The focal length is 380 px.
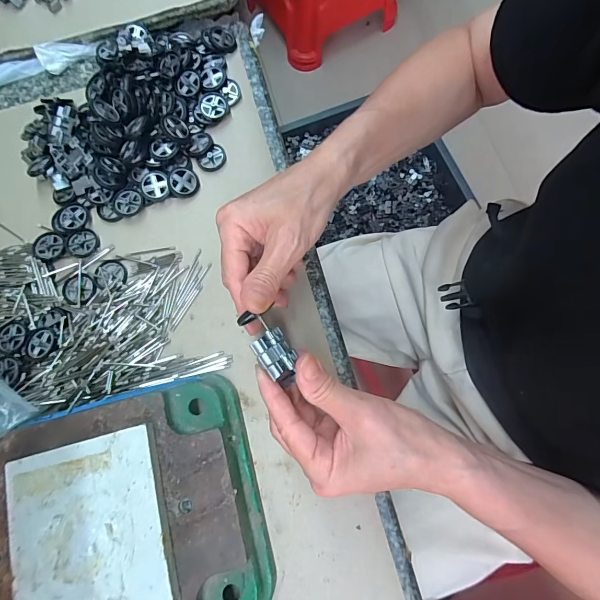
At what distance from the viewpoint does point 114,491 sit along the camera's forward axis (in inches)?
9.24

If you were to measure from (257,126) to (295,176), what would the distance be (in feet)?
0.505

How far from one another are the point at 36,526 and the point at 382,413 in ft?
0.731

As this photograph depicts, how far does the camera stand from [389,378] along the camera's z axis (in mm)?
630

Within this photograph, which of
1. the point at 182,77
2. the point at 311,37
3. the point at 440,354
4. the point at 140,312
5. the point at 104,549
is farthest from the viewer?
the point at 311,37

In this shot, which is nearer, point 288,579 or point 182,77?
point 288,579

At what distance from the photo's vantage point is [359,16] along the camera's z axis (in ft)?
3.895

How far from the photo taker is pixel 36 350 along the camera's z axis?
0.301 meters

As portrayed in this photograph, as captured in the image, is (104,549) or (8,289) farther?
(8,289)

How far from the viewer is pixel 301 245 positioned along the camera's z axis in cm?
23.9

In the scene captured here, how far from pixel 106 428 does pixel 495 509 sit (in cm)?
25.6

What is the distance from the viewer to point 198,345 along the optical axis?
309 millimetres

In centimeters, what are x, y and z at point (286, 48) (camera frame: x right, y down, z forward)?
(-4.2, -79.3, 118.5)

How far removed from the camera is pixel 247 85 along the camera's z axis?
0.373m

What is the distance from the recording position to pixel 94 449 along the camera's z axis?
241 millimetres

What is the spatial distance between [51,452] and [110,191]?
0.722ft

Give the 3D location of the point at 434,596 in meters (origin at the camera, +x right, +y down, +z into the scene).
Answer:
(0.135, 0.297, 0.377)

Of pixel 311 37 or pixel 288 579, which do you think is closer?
pixel 288 579

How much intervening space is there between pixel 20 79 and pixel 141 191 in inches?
7.93

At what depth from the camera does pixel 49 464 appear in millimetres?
240

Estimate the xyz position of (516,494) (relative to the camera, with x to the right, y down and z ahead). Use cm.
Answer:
(13.2, 11.8, 22.9)

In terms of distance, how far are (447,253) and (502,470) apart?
268mm

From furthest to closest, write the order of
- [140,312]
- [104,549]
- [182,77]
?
1. [182,77]
2. [140,312]
3. [104,549]
